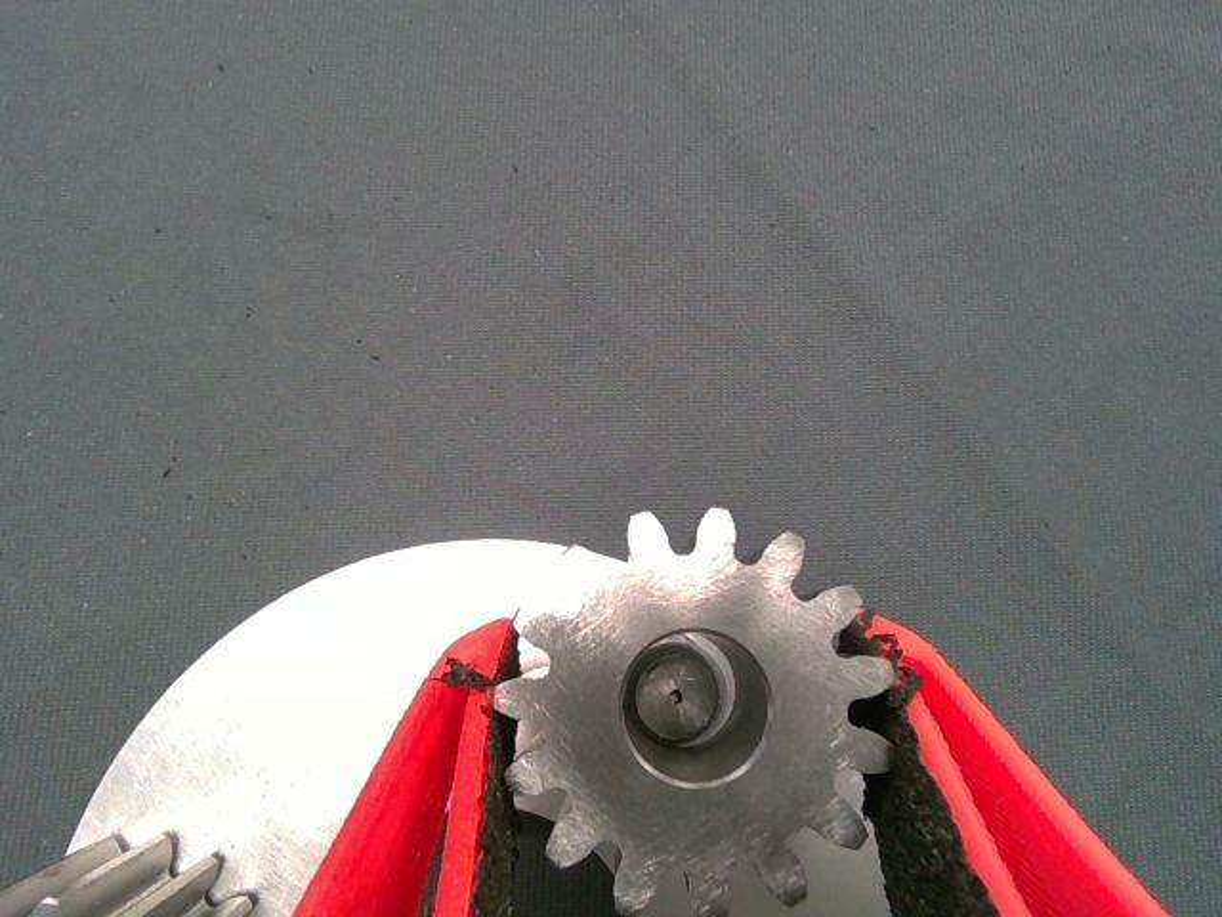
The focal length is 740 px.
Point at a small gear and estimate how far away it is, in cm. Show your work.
Pixel: (684, 707)
Edges: (558, 863), (845, 586)
Apparent span = √((845 - 558)² + (863 - 586)²) = 399 px
Actual span ≈ 4.0 cm
Depth = focal length · actual span / apparent span = 740 · 4.0 / 399 = 7.4 cm
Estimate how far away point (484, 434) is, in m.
0.14
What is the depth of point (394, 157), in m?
0.14
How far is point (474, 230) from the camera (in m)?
0.14
